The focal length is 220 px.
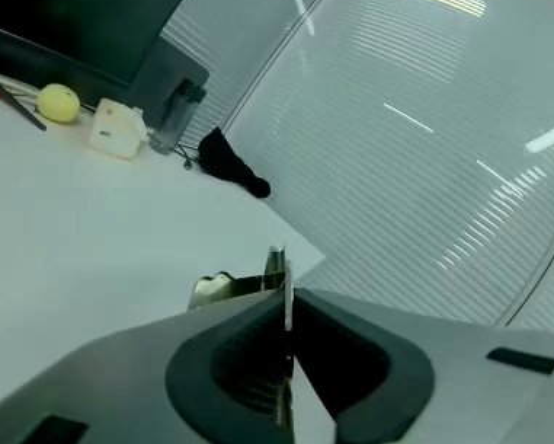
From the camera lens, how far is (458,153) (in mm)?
495

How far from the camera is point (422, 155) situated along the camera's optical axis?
1.785 feet

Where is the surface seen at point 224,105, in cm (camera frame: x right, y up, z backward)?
(-20.7, 43.9, -75.4)

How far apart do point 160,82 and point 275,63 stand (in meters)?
0.481

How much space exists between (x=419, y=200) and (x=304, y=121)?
17.99 inches

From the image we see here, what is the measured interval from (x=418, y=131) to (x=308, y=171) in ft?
1.207

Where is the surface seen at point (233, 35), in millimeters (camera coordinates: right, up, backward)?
(-156, 610, -566)

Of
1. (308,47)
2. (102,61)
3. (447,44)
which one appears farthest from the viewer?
(308,47)

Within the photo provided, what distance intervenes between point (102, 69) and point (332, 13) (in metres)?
0.867

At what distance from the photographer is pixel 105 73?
30.6 centimetres

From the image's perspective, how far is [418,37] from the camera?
50.4 cm

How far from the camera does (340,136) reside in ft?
2.141

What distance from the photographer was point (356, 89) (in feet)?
2.032

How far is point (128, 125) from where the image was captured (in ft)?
1.109

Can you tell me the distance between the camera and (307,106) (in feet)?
2.301

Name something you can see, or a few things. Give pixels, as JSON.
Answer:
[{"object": "table", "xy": [0, 207]}, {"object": "plate", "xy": [279, 264]}]

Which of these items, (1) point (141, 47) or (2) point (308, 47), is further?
(2) point (308, 47)

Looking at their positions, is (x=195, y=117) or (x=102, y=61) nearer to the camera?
(x=102, y=61)
